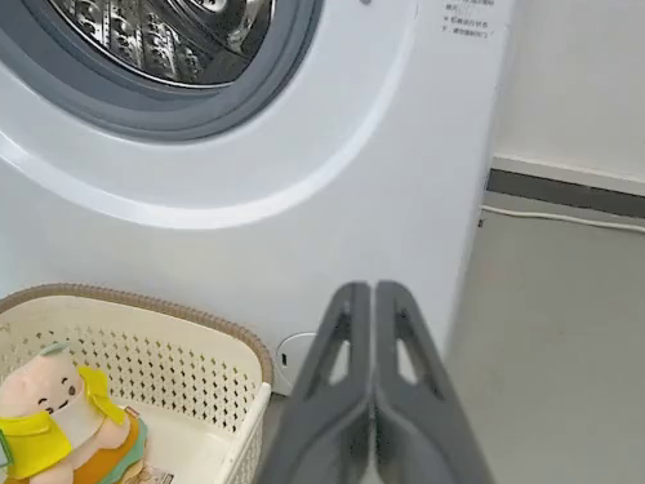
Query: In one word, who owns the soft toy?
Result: Unknown
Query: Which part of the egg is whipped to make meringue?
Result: The egg white
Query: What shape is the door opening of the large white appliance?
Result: Round
Query: Which has the larger depth value, point (596, 225) or the white washing machine near (258, 180)? Use a full sentence.
Result: Of the two, point (596, 225) and the white washing machine near (258, 180), the farther is point (596, 225).
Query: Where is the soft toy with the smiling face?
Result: The soft toy is in the cream-coloured basket.
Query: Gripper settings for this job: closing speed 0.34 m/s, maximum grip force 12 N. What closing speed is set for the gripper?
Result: 0.34 m/s
